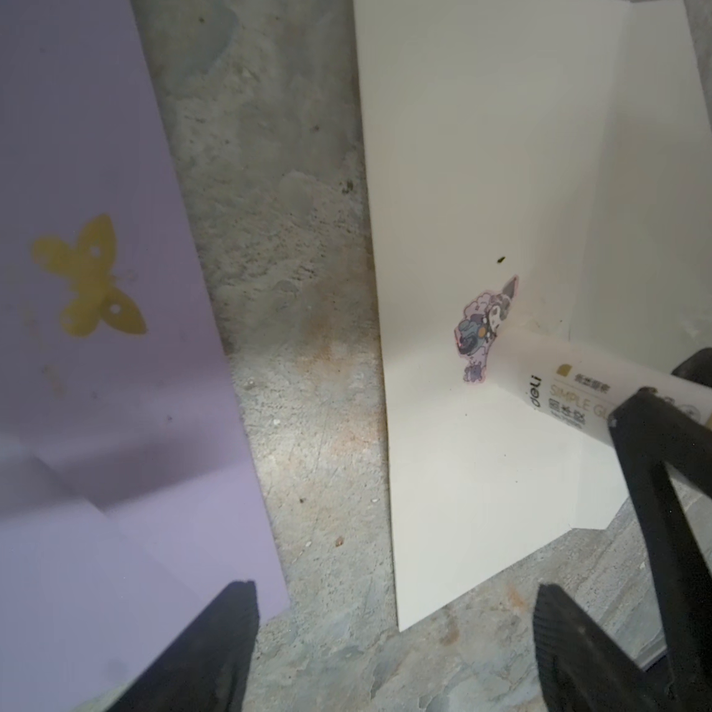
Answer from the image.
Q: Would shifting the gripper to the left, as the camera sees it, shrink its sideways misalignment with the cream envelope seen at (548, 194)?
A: no
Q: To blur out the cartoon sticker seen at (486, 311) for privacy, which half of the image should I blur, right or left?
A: right
